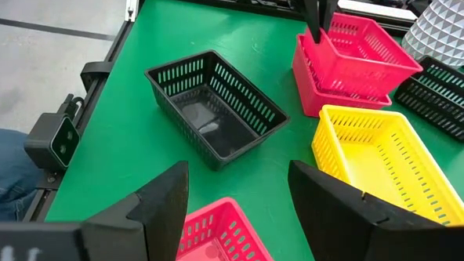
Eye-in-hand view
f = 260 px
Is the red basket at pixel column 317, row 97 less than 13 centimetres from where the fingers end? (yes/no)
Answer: no
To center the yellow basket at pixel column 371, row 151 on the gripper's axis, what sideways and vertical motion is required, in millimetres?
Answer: Move the gripper 198 millimetres right and 94 millimetres down.
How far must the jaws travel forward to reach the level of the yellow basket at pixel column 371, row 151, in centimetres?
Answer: 21 centimetres in the pointing direction.
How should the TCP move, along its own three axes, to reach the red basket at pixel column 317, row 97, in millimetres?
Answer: The hand-frame displacement from the fingertips to the red basket at pixel column 317, row 97 is 127 millimetres right, 28 millimetres down and 240 millimetres forward.
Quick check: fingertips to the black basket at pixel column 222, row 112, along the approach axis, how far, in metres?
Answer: Around 0.24 metres to go.
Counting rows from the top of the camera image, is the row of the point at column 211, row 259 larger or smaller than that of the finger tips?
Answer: The row number is larger for the point at column 211, row 259.
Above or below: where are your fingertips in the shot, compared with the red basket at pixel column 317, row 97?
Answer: The fingertips appear below the red basket at pixel column 317, row 97 in the shot.
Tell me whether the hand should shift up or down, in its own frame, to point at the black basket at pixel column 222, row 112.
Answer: In the gripper's frame, pointing straight at the black basket at pixel column 222, row 112 requires the gripper to move down.
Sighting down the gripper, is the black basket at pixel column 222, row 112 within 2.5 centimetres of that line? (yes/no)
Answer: no
